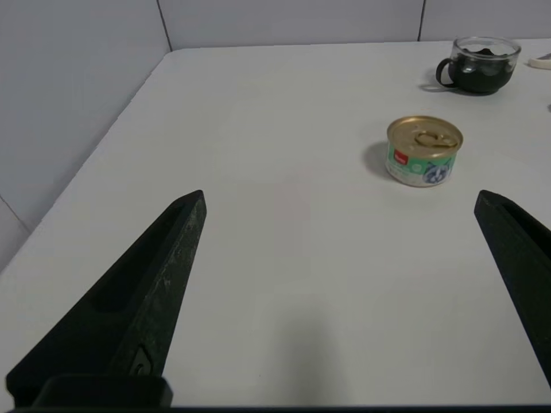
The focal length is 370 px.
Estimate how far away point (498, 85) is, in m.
0.441
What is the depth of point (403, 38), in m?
0.607
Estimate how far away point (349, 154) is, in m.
0.380
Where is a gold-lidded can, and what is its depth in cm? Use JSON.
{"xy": [426, 139], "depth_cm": 33.3}
